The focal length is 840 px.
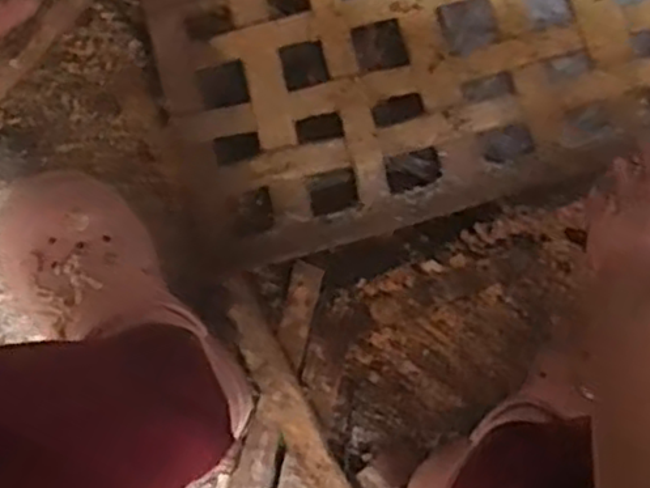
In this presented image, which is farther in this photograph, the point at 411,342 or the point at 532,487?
the point at 411,342

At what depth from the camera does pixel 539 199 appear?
71.8 cm

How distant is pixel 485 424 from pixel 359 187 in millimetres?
219

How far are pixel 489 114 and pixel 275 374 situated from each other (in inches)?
11.30

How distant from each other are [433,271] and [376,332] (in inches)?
2.83

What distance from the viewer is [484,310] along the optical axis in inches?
28.45

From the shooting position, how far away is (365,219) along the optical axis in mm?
721

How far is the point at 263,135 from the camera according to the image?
731mm

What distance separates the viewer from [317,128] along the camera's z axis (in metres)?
0.73

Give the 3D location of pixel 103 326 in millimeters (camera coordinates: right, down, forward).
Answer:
(-162, 60, 645)

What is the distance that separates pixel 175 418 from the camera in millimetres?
566

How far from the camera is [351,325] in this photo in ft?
2.40

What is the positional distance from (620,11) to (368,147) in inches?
9.99

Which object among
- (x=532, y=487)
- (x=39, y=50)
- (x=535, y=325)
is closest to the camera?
(x=532, y=487)

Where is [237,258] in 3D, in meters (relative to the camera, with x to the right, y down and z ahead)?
(-0.074, 0.011, 0.727)

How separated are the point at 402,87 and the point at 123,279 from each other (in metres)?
0.28

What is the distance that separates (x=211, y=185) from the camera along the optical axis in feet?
2.44

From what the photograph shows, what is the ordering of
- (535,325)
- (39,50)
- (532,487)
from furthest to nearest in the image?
(39,50) → (535,325) → (532,487)

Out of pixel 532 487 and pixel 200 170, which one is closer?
pixel 532 487

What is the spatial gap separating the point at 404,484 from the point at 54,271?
0.33 metres

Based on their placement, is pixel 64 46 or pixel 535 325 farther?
pixel 64 46

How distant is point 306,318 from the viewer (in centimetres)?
72.3

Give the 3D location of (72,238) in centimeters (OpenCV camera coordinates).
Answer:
(-19.4, -0.5, 66.9)
